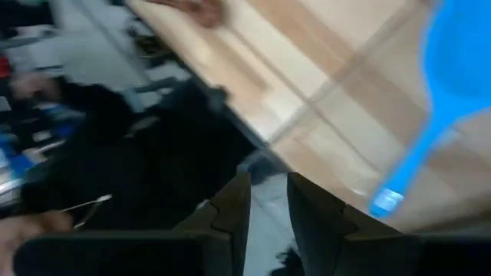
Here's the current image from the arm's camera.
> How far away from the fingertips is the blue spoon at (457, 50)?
17.5 centimetres
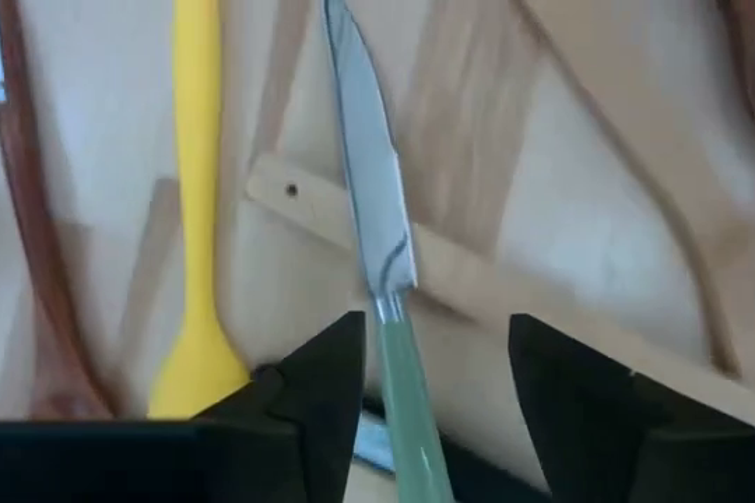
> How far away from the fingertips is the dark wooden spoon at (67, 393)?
15.3 centimetres
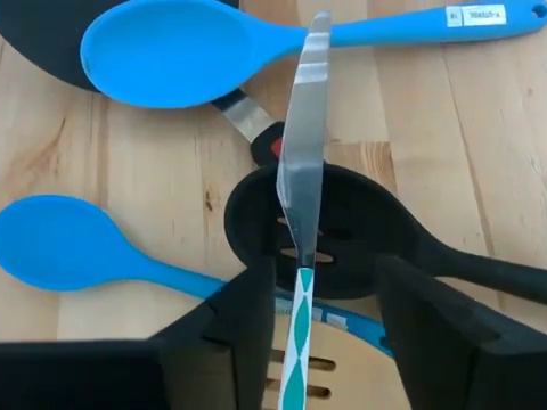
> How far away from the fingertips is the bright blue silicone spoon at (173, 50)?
14.6 centimetres
